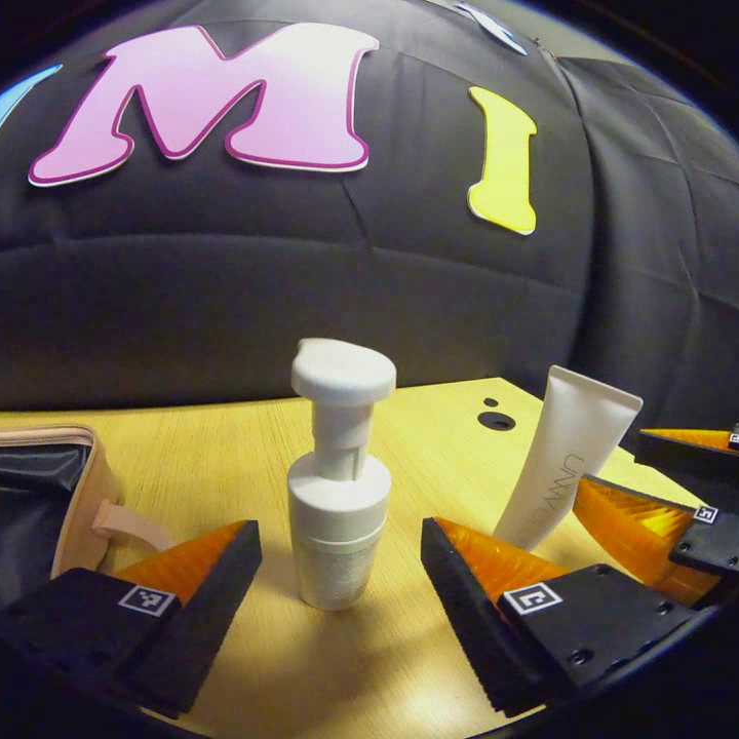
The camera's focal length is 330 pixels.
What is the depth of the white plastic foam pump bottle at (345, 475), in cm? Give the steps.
Physical size ≈ 4.1 cm
Edge pixels: (288, 473), (390, 478)
Size in pixels = √((390 - 288)² + (478 - 473)²) = 102 px
Distance = focal length × physical size / size in pixels = 330 × 4.1 / 102 = 13.3 cm
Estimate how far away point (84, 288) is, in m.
0.26
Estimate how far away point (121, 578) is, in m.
0.07
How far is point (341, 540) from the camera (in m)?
0.12
